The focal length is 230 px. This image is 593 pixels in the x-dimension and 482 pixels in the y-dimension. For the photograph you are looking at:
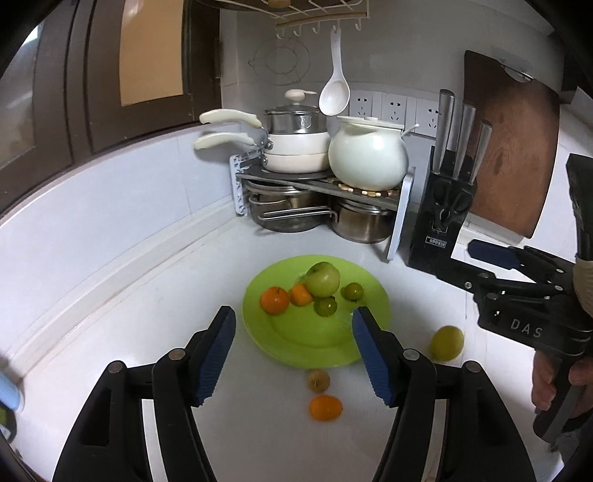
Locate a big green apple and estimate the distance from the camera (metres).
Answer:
(323, 279), 0.307 metres

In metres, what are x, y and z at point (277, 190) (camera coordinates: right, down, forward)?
(-0.033, -0.126, 0.455)

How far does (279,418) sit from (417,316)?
0.255 m

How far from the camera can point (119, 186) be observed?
1.042 feet

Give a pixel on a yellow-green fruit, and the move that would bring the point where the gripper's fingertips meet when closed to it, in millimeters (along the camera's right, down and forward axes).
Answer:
(447, 343), offset (198, 84, 98)

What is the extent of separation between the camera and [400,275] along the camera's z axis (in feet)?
1.305

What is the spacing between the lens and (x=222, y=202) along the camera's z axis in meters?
0.558

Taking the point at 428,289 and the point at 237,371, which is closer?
the point at 237,371

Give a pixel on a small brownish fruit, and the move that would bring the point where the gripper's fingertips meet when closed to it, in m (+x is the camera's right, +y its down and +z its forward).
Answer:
(319, 381), offset (0.029, 0.111, 0.095)

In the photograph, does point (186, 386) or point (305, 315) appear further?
point (305, 315)

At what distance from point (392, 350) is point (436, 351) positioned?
0.785 feet

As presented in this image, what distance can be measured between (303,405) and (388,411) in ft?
0.333

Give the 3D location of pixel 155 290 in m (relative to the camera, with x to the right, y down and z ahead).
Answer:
(-0.261, 0.074, 0.370)

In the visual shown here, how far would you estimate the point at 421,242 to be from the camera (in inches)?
15.05

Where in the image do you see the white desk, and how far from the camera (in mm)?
[148, 315], 320 mm

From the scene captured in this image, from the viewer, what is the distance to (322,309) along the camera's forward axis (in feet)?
1.039

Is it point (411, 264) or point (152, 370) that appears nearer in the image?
point (152, 370)

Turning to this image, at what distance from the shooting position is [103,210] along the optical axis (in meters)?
0.301

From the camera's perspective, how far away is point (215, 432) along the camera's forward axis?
0.606 feet

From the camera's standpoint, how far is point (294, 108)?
41.6 cm

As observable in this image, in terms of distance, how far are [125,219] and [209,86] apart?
1.287 ft
